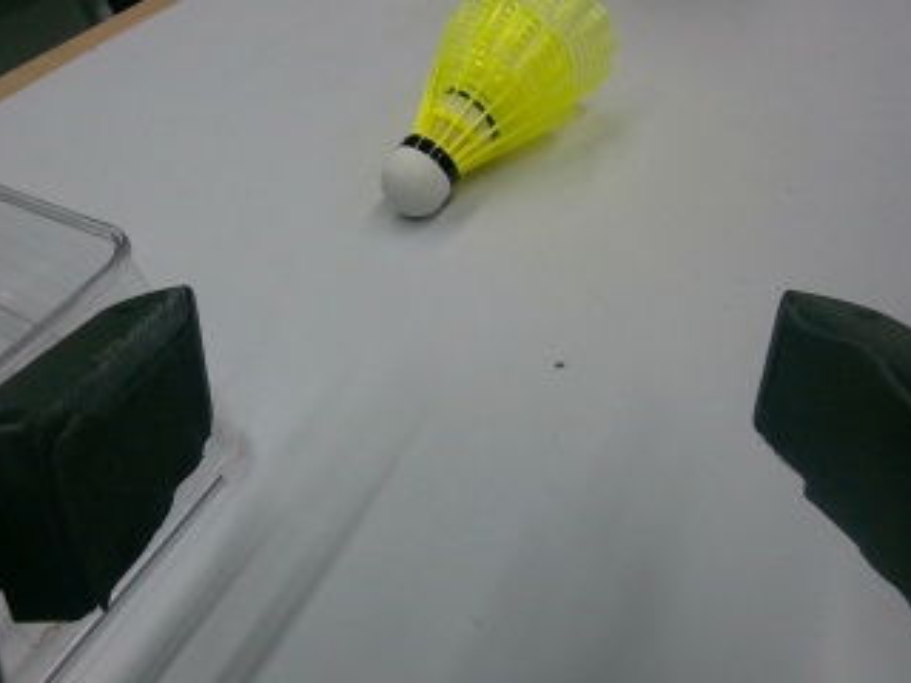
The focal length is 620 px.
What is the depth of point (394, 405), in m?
0.188
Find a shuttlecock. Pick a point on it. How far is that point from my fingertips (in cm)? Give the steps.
Where the fingertips would meet: pixel (493, 352), depth ≈ 11.2 cm
Shuttlecock: pixel (525, 58), depth ≈ 23.6 cm
Ahead = object depth − fingertip depth = 23.6 − 11.2 = 12.4 cm
Right of the fingertips ≈ 2.3 cm
Down from the fingertips ≈ -11.1 cm
Total distance = √(ahead² + right² + down²) = √(12.4² + 2.3² + (-11.1)²) = 16.8 cm
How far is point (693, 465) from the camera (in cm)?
16.2
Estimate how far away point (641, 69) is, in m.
0.302
